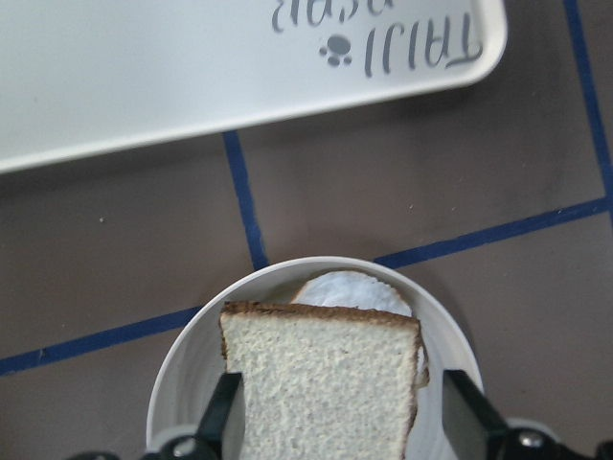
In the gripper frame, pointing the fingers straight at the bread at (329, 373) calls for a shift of 0.1 cm to the left and 2.9 cm down.
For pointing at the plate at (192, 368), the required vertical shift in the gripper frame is down.
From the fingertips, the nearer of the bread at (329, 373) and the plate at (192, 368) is the bread.
